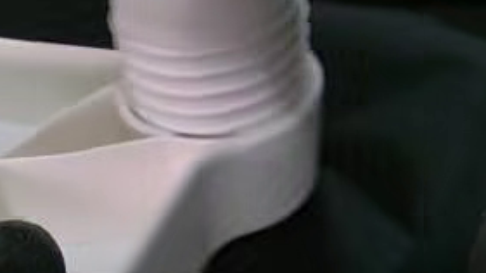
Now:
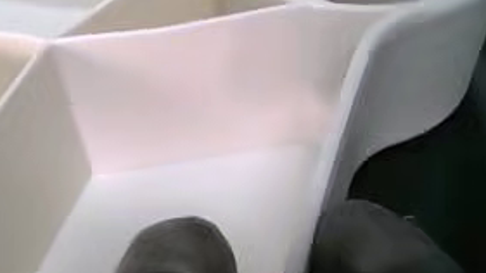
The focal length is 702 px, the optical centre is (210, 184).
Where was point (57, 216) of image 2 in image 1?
out of view
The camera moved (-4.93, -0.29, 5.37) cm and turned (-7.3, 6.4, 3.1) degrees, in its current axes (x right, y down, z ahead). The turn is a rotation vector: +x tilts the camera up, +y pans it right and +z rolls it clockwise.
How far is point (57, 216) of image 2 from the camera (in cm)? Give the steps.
In image 1: out of view, so can't triangulate
Depth by eye ≈ 15.2 cm
